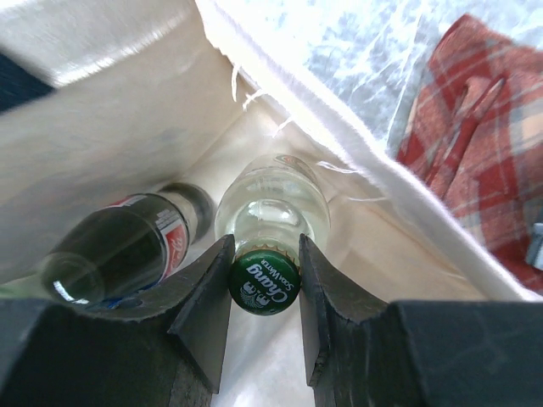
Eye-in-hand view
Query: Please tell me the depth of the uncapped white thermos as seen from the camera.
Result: Uncapped white thermos not found
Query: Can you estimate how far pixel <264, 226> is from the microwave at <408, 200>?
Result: Microwave not visible
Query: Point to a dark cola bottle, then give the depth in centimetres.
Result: <127, 246>, 16.8 cm
